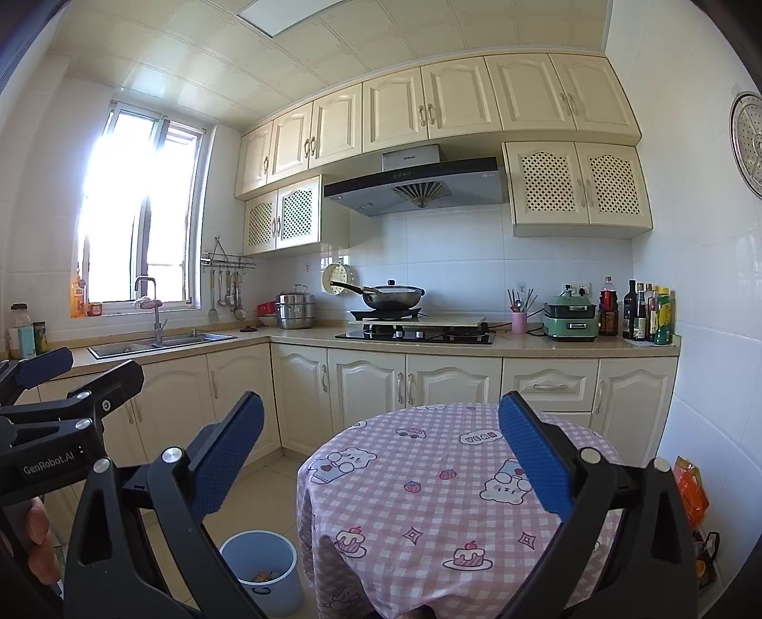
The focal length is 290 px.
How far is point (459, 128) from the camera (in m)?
1.190
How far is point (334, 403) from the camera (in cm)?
140.2
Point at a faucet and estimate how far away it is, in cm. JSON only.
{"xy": [141, 278], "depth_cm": 115.4}
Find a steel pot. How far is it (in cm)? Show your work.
Pixel: (295, 308)
Opposite edges: (275, 306), (315, 306)
Size in pixels = 315 − 275 = 40 px
True size ≈ 26.9 cm
Depth = focal length × true size / size in pixels = 290 × 26.9 / 40 = 195.0 cm
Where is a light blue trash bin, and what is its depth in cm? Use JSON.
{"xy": [268, 544], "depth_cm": 67.3}
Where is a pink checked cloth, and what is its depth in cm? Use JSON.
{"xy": [416, 508], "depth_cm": 33.6}
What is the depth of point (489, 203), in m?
1.526
